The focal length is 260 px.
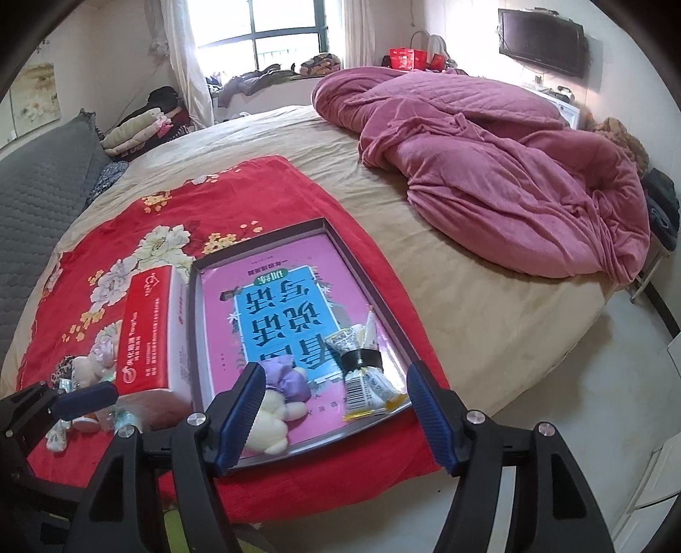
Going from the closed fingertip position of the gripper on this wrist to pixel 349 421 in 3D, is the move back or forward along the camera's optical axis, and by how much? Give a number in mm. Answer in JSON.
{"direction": "forward", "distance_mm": 98}

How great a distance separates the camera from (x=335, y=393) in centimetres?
25.3

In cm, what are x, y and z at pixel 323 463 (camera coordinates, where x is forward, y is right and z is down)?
(20.9, -1.3, 15.5)

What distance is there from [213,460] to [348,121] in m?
0.984

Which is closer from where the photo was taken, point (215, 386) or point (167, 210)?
point (215, 386)

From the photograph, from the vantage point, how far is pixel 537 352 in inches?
11.28

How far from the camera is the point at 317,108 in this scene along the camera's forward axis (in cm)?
83.8

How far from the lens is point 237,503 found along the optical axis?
0.177 meters

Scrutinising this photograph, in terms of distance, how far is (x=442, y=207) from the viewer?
14.87 inches

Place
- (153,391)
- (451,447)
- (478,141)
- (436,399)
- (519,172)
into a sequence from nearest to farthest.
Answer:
1. (451,447)
2. (436,399)
3. (153,391)
4. (519,172)
5. (478,141)

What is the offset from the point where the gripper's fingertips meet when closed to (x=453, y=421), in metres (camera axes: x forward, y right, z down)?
(-0.054, 0.038, 0.006)

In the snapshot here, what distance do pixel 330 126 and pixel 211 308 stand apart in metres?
0.980

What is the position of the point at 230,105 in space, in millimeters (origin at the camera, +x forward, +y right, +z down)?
(2023, -1132, -2016)

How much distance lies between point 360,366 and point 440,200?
0.303 meters

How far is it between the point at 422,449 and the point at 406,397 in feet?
0.238

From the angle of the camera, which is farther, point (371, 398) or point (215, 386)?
point (215, 386)

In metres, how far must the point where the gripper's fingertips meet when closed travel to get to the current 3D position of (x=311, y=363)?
0.153

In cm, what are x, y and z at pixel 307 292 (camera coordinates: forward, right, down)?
(33.9, -3.9, -0.6)

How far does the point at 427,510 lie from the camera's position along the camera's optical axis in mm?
481

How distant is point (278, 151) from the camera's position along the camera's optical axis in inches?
29.77

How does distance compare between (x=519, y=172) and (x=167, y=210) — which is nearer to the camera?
(x=519, y=172)

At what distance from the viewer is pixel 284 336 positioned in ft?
0.977

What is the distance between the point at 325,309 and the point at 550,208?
1.419ft

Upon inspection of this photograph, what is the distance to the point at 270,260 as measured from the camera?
38.1 centimetres

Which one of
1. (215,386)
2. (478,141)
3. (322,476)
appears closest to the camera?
(322,476)

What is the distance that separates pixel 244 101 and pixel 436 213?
110.16 inches

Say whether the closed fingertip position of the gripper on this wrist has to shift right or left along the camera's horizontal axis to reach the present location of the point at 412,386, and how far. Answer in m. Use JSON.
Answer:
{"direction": "right", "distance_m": 0.033}
